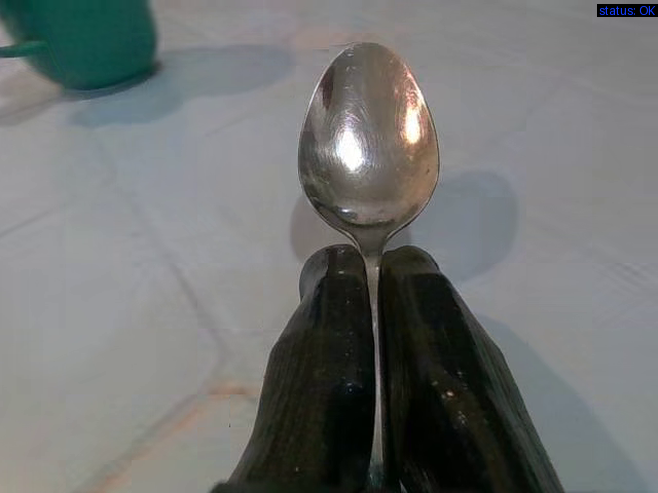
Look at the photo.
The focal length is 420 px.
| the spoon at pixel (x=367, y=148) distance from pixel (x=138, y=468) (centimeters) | 10 |
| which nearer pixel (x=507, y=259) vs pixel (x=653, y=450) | pixel (x=653, y=450) |
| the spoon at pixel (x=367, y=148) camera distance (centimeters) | 12 |
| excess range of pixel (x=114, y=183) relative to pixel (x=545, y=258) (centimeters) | 4 |
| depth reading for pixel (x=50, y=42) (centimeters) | 21 |
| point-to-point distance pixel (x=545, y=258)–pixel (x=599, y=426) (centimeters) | 5 |
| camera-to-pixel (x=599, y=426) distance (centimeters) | 10 |
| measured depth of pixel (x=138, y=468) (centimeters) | 9 |
